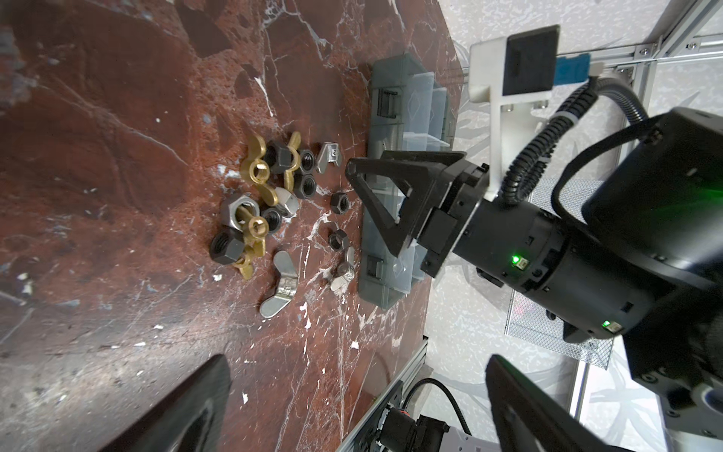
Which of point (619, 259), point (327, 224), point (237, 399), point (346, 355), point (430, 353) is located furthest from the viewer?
point (430, 353)

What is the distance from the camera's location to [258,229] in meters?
0.185

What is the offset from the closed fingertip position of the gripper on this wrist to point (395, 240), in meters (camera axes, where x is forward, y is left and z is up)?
(0.089, -0.026, 0.040)

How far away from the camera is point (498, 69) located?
14.8 centimetres

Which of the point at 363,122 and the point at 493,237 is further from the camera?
the point at 363,122

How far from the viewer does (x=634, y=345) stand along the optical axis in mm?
155

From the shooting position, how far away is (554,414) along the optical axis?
0.067m

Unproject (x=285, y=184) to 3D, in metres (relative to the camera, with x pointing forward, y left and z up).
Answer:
(0.214, 0.062, 0.032)

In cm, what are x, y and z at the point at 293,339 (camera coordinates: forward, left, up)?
(26.5, 6.9, -11.2)

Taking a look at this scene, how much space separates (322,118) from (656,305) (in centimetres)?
27.1

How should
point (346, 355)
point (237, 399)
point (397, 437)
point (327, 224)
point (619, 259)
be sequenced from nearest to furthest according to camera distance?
point (619, 259), point (237, 399), point (327, 224), point (346, 355), point (397, 437)

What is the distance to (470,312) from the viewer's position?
722mm

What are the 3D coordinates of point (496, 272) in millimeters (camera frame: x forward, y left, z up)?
(178, -97, -31)

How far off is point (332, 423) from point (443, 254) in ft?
1.081

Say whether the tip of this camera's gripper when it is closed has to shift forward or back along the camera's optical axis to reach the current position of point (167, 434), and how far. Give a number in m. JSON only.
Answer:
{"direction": "back", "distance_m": 0.031}

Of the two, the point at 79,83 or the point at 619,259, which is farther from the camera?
the point at 619,259

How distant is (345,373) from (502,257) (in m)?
0.296

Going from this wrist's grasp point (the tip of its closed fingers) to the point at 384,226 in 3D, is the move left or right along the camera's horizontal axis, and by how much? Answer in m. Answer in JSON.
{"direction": "right", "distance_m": 0.019}

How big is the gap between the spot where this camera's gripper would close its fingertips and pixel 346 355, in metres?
0.300

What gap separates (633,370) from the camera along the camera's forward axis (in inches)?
5.91

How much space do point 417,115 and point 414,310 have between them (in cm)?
44.1

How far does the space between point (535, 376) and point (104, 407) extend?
0.821m

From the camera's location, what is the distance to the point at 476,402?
0.717 meters

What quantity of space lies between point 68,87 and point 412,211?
0.599 ft

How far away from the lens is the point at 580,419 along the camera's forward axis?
58.8 cm

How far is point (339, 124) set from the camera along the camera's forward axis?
27.5cm

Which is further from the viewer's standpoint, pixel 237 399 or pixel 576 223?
pixel 237 399
